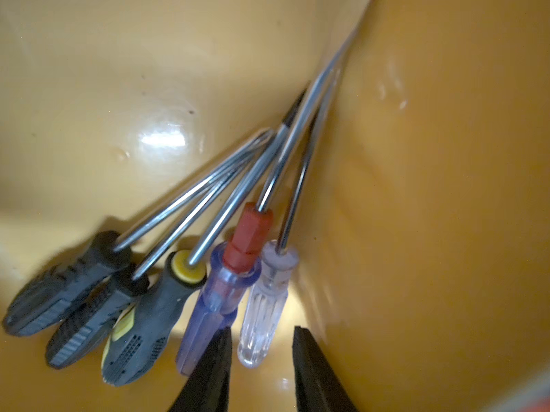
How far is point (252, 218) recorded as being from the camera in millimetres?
83

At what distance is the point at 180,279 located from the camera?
0.089 metres

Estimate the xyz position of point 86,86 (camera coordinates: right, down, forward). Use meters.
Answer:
(-0.061, -0.036, 0.072)

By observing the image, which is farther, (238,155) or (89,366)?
(89,366)

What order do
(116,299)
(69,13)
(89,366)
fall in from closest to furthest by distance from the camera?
(69,13) < (116,299) < (89,366)

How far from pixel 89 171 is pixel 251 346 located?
0.104 m

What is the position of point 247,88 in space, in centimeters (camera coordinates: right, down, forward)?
(-0.9, -3.6, 7.5)

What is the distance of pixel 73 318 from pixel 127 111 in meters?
0.093

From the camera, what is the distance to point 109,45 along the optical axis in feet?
0.222

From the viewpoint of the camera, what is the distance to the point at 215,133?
8.1 cm

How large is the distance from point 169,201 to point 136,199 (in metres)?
0.015

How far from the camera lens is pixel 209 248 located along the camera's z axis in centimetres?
9.1

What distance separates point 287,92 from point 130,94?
0.051 m

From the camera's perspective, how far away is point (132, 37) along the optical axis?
67 mm

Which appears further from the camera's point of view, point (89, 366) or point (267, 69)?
point (89, 366)

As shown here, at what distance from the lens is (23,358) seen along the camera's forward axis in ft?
0.344

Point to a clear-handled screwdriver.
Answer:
(266,303)

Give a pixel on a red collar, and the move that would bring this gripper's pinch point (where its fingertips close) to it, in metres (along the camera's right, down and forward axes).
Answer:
[248, 238], offset (-0.006, -0.040, -0.009)

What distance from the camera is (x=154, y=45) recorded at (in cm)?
6.8
